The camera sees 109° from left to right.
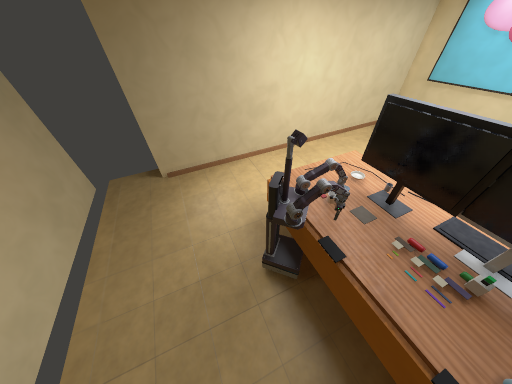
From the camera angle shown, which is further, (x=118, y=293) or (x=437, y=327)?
(x=118, y=293)

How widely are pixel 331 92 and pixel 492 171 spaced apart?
3593mm

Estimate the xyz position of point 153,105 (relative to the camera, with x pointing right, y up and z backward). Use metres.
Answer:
(-1.629, 1.375, -2.928)

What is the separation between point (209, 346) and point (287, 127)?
4027 millimetres

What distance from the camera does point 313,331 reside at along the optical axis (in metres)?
1.798

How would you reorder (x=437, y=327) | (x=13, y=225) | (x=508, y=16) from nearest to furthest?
(x=437, y=327)
(x=13, y=225)
(x=508, y=16)

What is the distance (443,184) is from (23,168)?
4252 millimetres

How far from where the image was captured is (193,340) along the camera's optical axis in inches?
69.83

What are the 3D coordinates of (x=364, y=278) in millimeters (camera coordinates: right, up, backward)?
(854, -681, -1449)

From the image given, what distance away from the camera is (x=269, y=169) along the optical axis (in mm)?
3839

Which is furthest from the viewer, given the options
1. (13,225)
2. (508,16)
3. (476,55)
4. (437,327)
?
(476,55)

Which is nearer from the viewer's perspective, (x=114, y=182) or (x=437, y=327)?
(x=437, y=327)

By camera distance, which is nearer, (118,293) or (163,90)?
(118,293)

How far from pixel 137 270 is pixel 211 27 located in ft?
11.381

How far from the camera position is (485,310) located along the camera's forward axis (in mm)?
1268

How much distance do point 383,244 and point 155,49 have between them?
11.927ft

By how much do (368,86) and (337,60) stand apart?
51.59 inches

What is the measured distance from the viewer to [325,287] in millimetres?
2094

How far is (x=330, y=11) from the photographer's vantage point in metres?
3.151

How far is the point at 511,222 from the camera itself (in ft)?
4.146

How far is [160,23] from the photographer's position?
2417 mm

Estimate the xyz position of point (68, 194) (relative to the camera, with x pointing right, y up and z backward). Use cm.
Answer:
(-278.1, -3.7, -273.3)

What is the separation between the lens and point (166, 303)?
2.020 metres
